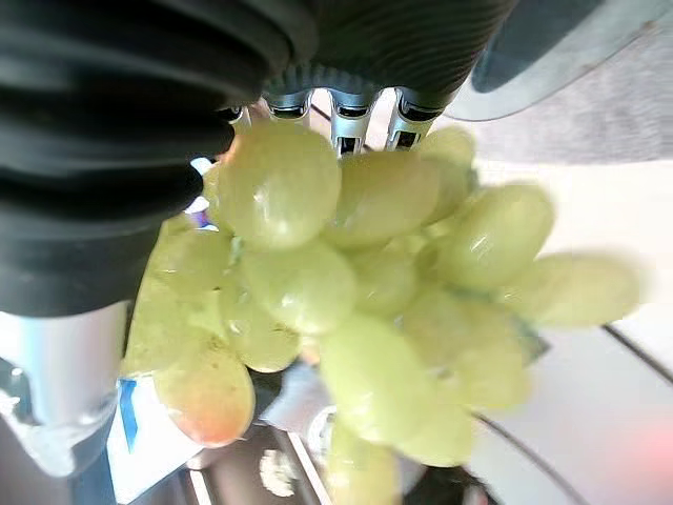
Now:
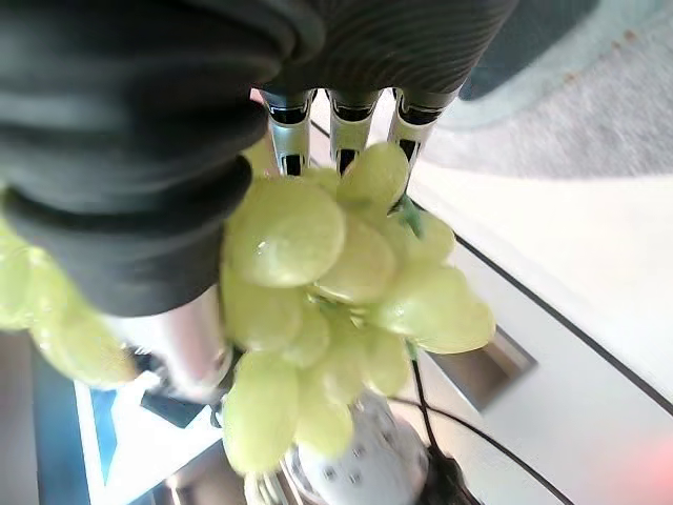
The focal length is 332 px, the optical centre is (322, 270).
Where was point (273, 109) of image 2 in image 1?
on the gripper
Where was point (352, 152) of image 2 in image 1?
on the gripper
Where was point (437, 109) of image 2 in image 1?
on the gripper
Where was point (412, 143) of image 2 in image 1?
on the gripper
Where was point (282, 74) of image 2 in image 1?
on the gripper
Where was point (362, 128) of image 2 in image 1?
on the gripper
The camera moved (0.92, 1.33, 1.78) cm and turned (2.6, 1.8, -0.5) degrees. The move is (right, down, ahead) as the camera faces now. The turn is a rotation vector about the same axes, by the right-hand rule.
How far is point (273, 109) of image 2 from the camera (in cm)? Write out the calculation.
In image 1: it moves with the camera, so can't triangulate
Estimated depth ≈ 12.4 cm
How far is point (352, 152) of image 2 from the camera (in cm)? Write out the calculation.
In image 1: it moves with the camera, so can't triangulate
Estimated depth ≈ 16.1 cm
